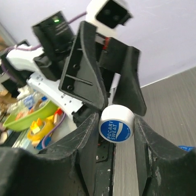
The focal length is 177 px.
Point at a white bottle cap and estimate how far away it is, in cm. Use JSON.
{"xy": [116, 123], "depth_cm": 13.5}
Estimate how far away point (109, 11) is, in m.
0.26
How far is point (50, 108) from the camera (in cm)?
87.8
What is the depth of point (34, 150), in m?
0.78
